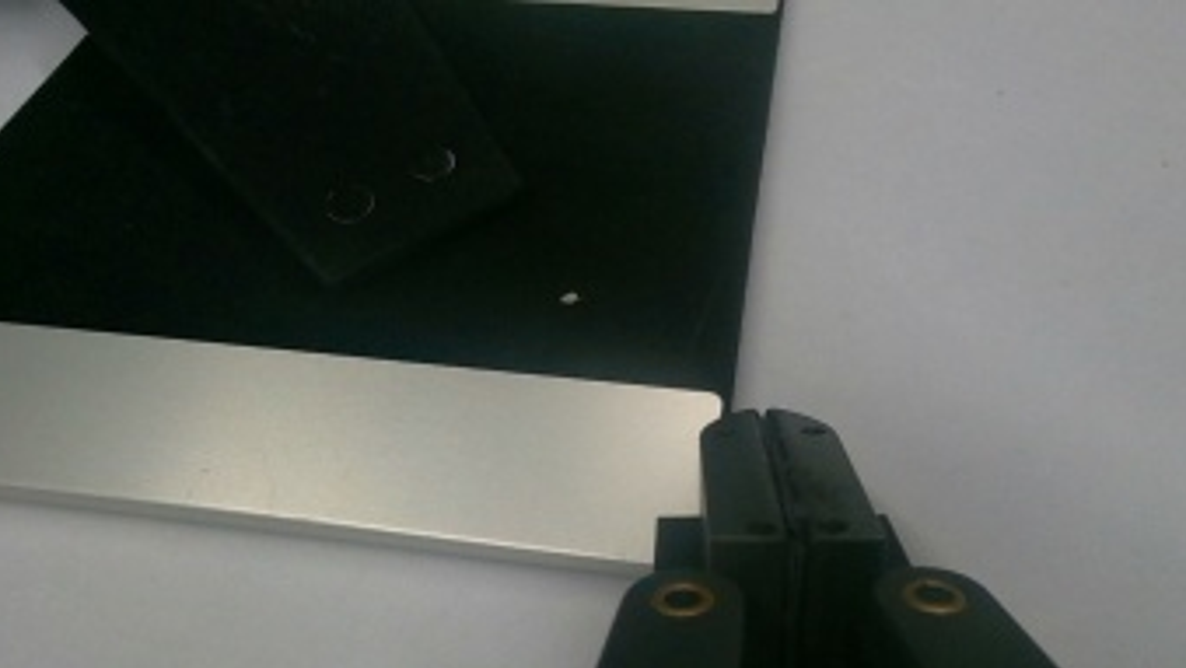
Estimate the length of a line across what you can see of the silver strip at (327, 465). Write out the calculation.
Actual size ≈ 2.6 cm
Edges: (321, 530), (338, 360)
Apparent size = √((338 - 321)² + (530 - 360)²) = 171 px
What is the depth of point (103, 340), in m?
0.12
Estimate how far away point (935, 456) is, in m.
0.12
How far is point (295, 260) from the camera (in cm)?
12.7
